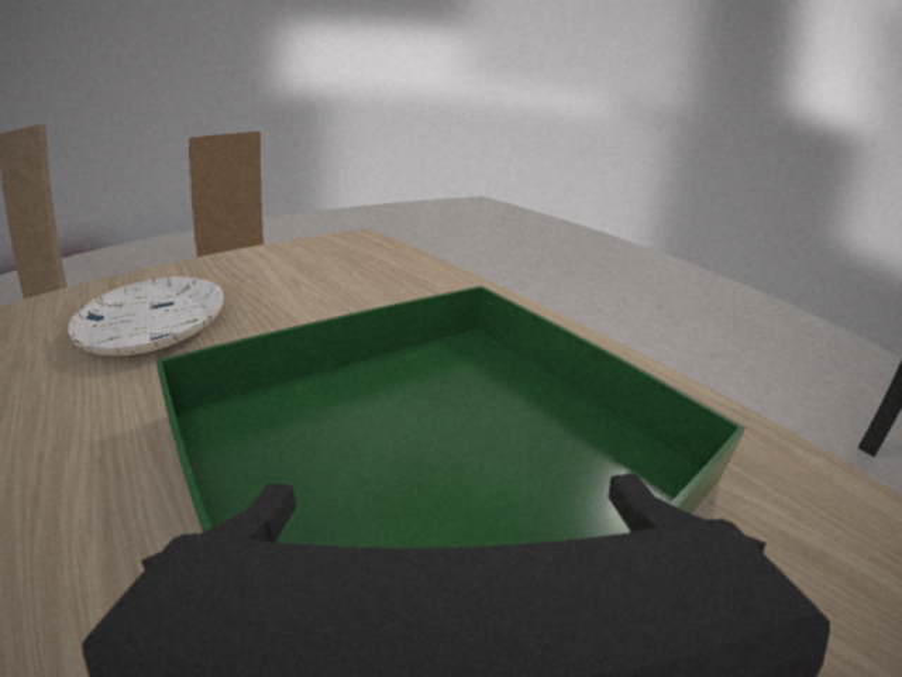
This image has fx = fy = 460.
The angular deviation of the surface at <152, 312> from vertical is 90°.
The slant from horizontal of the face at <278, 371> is 90°.
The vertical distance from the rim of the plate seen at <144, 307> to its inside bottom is 1.5 centimetres.
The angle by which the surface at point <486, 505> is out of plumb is 90°.
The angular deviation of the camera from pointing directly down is 63°.
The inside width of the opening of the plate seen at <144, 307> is 15.7 centimetres.
